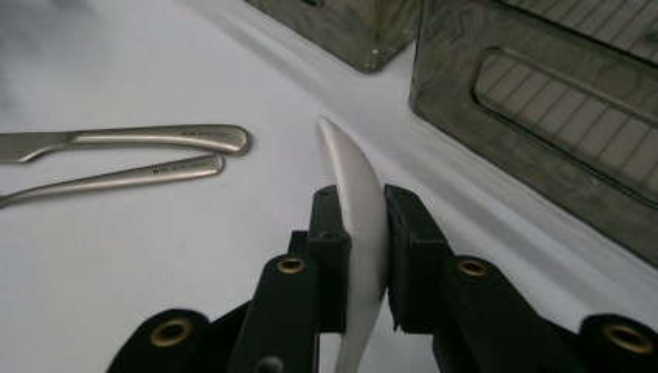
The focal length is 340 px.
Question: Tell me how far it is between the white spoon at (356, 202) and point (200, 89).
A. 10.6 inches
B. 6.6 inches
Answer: B

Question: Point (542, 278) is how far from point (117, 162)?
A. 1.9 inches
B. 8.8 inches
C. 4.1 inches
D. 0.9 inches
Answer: B

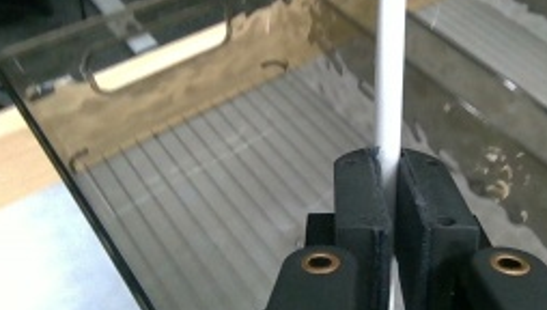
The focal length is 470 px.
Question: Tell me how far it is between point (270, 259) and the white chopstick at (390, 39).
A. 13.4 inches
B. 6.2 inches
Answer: B

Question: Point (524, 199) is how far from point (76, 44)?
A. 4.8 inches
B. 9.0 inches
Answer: B

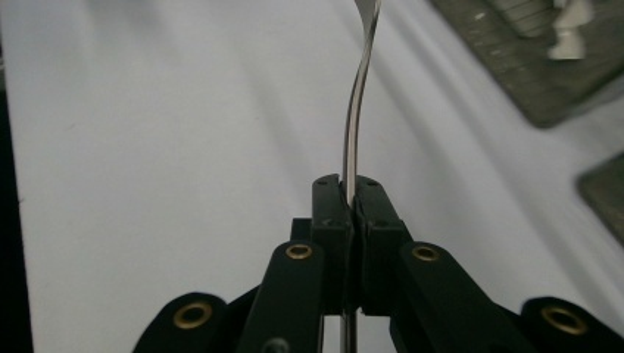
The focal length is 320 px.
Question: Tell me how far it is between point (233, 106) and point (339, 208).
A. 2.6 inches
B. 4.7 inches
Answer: B

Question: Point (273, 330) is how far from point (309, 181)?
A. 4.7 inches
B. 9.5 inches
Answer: A

